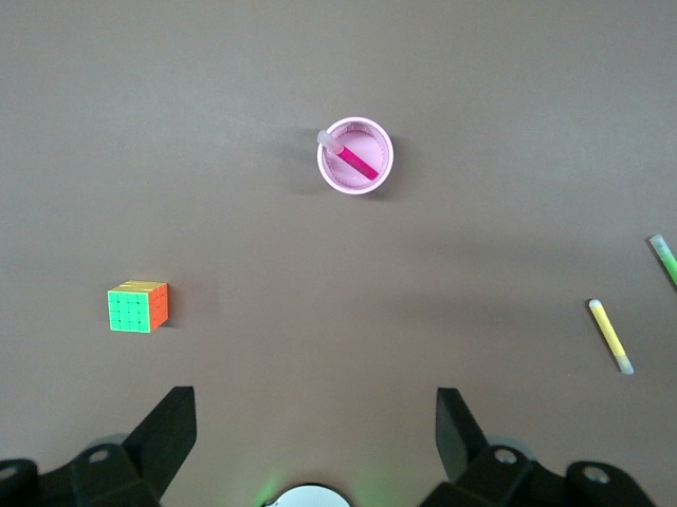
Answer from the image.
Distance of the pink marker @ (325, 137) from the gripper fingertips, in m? Approximately 0.366 metres.
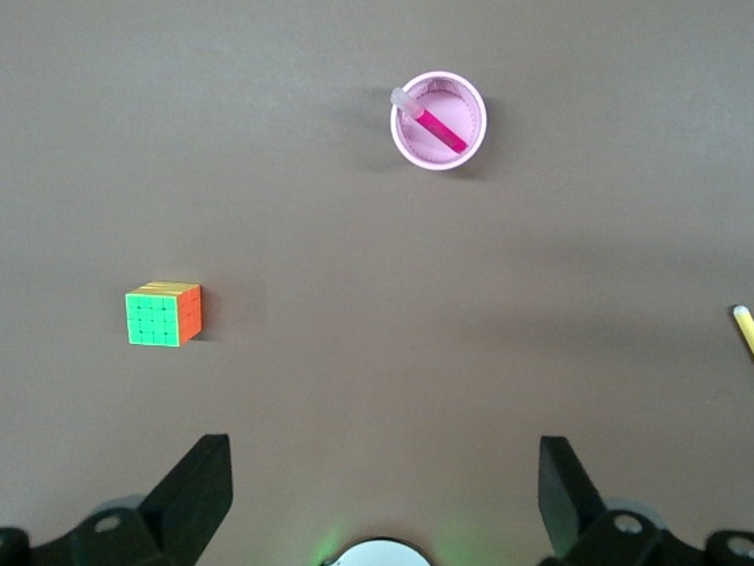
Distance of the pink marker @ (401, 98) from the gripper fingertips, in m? Approximately 0.383 metres.
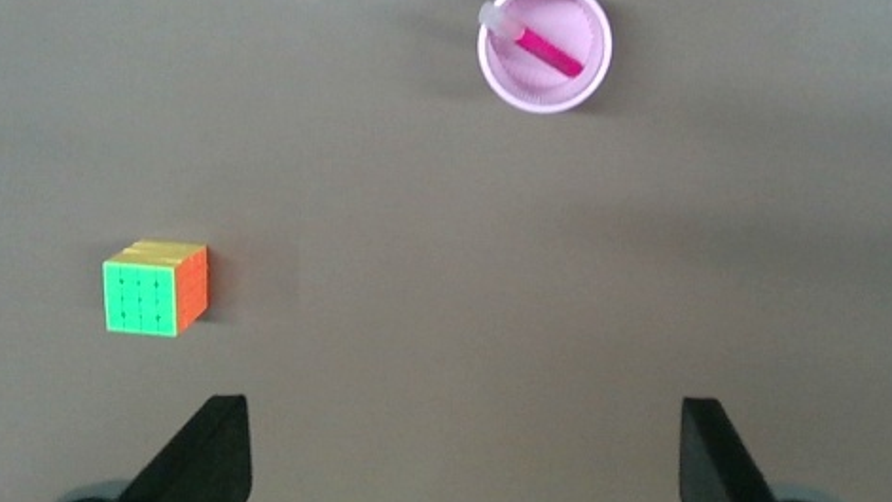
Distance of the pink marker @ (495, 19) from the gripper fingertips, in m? Approximately 0.353 metres.
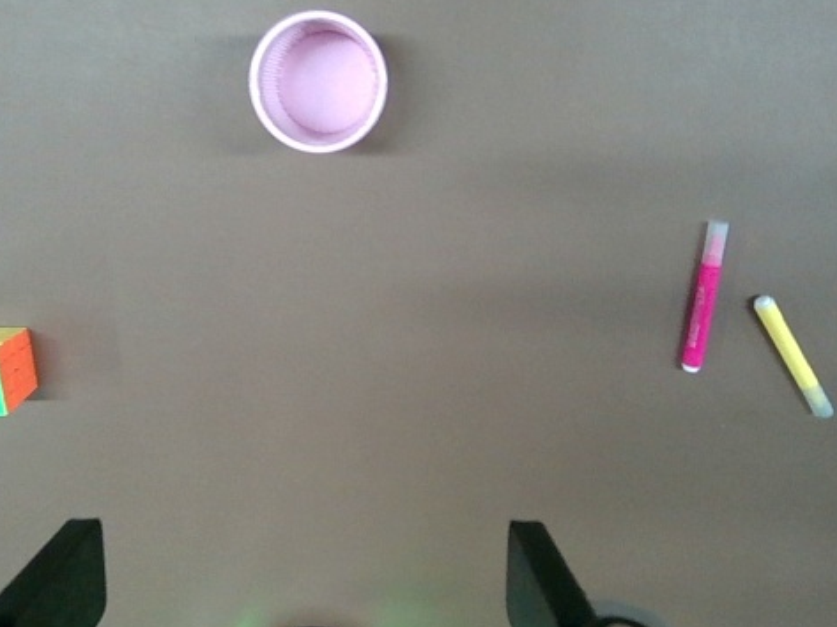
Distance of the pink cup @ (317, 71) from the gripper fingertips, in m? Approximately 0.442 metres.
